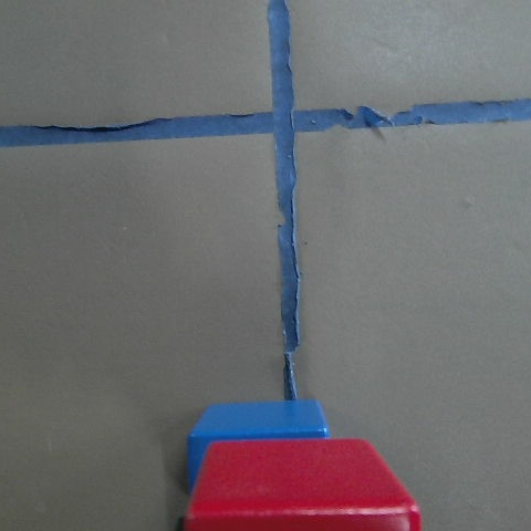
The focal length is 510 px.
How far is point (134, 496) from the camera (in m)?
0.227
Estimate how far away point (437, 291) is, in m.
0.228
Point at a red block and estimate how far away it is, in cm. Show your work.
Location: (305, 483)
Edges: (196, 485), (402, 485)
Size in the image = 402 - 196 = 206 px
Physical size ≈ 4.9 cm
Distance from the camera = focal length * physical size / size in the image = 510 * 4.9 / 206 = 12.1 cm
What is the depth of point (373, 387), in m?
0.226
